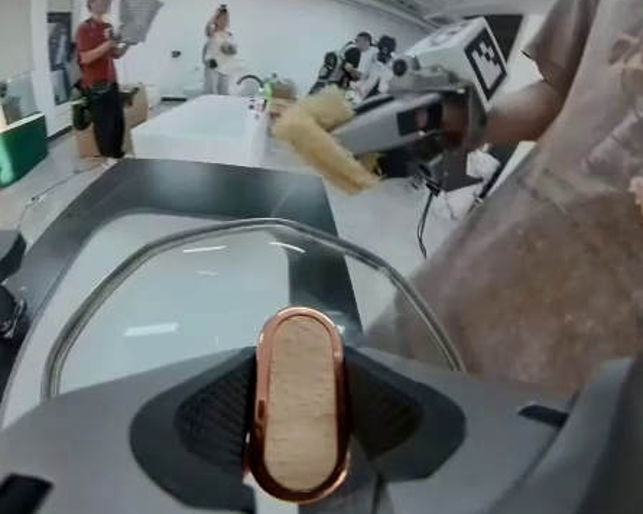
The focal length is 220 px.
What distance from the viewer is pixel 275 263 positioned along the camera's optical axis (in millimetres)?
270

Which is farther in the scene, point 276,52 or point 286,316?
point 276,52

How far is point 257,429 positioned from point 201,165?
1.600 feet

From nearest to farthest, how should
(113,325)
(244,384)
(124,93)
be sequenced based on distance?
(244,384) → (113,325) → (124,93)

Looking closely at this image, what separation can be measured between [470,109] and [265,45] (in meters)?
4.454

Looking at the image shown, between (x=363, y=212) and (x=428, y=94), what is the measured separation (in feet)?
6.307

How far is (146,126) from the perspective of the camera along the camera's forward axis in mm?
950

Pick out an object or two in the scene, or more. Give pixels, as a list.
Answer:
- glass lid (198, 293)

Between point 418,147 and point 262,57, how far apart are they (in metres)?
4.422

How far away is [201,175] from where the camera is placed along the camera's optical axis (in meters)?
0.380

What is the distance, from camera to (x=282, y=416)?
0.076 m

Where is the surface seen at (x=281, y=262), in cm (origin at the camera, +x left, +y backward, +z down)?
(5.2, -27.5, 0.7)

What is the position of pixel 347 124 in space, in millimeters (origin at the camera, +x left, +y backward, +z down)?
(-22, -152, -102)

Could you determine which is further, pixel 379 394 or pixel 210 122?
pixel 210 122

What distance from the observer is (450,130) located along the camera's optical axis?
16.4 centimetres

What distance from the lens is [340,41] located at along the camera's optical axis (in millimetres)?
2883

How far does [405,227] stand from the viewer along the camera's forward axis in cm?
204.6

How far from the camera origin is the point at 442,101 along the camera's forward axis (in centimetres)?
14.3
